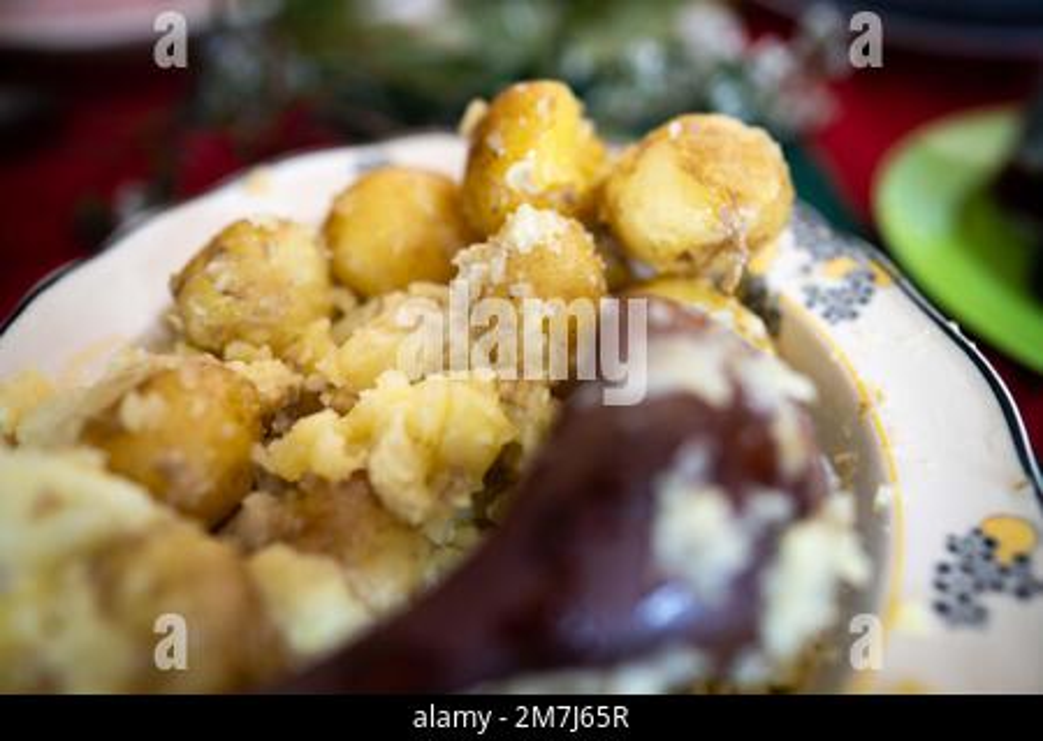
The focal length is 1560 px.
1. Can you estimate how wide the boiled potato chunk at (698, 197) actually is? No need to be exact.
4 cm
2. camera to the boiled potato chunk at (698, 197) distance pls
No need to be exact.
38 cm
